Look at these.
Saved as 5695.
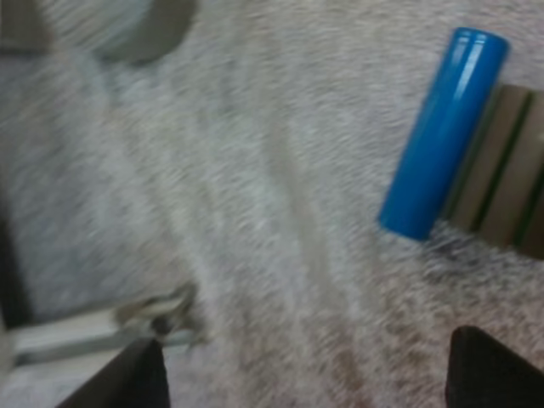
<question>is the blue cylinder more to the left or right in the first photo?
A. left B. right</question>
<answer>B</answer>
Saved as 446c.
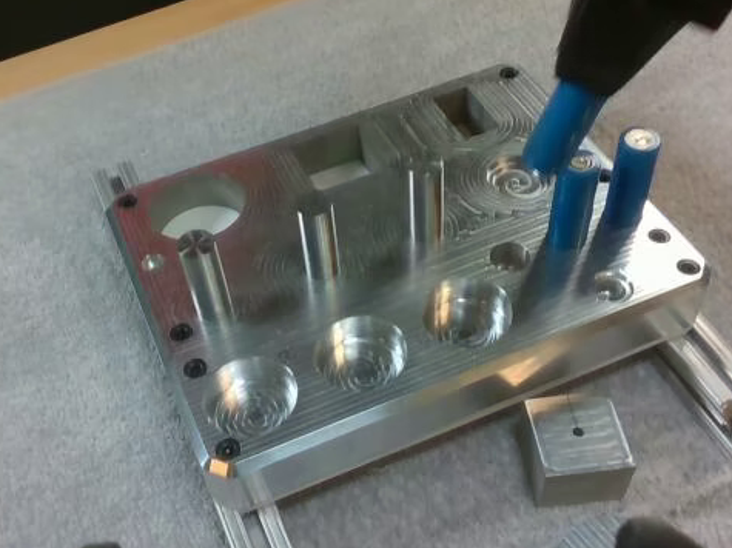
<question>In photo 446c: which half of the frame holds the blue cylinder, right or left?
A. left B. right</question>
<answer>B</answer>
